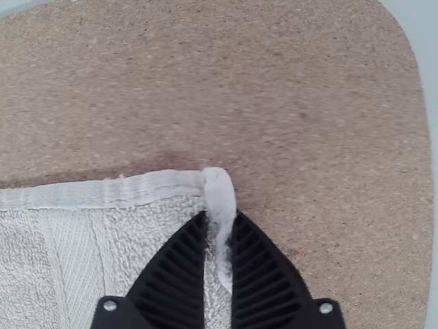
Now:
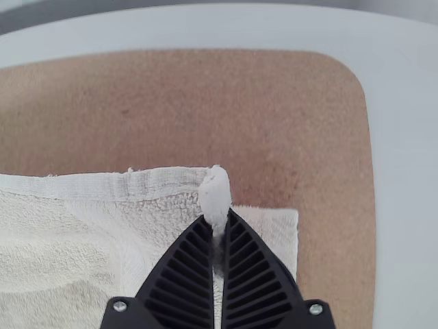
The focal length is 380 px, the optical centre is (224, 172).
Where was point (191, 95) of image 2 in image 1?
[73, 104]
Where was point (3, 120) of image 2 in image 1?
out of view
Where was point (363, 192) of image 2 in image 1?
[412, 267]
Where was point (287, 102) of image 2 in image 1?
[269, 95]
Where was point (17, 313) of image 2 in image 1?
out of view
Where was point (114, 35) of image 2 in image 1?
out of view
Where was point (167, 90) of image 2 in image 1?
[32, 99]
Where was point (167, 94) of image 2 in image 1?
[32, 109]
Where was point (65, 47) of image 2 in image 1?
out of view
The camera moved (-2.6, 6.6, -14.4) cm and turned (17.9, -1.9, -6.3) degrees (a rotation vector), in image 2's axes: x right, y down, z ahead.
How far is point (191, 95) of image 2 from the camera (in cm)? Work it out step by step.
Same point in image 1: (73, 104)
Lens distortion: too large to triangulate
Estimated depth ≈ 27.4 cm
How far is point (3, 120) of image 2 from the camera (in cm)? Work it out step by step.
Same point in image 1: out of view, so can't triangulate
Estimated depth ≈ 28.2 cm
